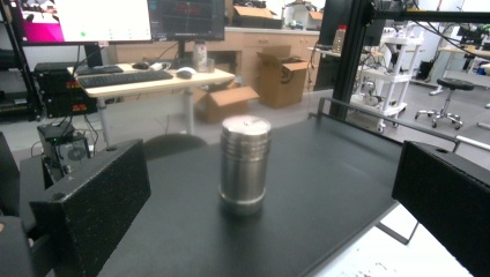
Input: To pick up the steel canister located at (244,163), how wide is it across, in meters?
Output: 0.037 meters
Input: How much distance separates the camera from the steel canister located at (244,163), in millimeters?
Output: 196 millimeters
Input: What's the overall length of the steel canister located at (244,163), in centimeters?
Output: 8.5 centimeters
